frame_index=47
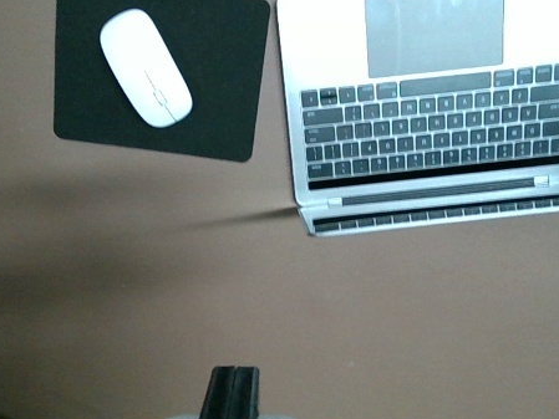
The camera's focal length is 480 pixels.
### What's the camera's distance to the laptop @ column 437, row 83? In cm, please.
About 48.5 cm.

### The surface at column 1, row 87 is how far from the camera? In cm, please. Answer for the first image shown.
About 47.7 cm.

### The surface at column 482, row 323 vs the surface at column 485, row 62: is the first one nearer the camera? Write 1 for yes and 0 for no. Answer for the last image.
0

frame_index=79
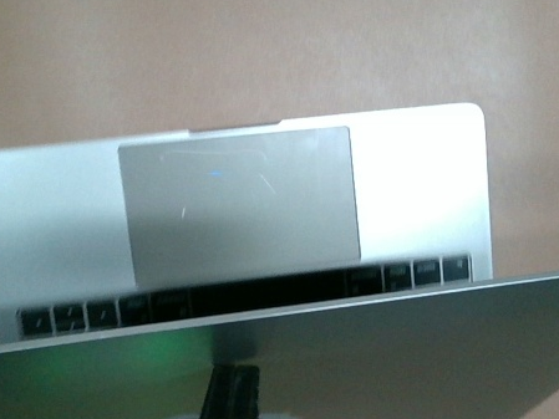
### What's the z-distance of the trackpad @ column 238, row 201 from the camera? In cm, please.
About 28.4 cm.

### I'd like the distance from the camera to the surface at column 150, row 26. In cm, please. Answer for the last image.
About 27.6 cm.

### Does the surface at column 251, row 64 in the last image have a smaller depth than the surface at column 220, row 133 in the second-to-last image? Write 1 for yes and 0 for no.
1

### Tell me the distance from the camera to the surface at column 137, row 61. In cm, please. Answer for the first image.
About 45.3 cm.

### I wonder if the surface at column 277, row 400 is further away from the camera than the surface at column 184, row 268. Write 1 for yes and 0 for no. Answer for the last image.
0

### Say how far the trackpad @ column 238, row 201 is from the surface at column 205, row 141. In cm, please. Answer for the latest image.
About 4.0 cm.

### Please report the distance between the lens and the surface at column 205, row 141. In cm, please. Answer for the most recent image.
About 28.0 cm.

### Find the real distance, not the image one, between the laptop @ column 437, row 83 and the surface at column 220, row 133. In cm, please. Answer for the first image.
About 22.3 cm.

